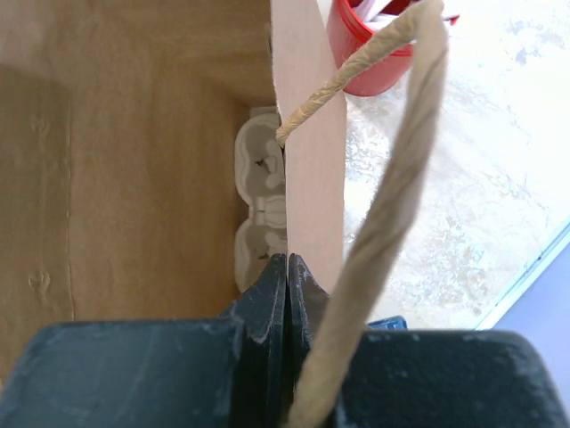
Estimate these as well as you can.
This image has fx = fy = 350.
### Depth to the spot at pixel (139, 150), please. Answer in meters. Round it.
Approximately 0.22 m.

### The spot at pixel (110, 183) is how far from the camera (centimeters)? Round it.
Close to 20 cm.

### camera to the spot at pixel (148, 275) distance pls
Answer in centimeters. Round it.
I'd say 23 cm.

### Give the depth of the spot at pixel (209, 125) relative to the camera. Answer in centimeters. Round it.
I'd say 30 cm.

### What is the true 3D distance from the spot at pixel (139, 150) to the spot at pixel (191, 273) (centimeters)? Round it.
The distance is about 11 cm.

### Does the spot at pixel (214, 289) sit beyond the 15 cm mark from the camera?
Yes.

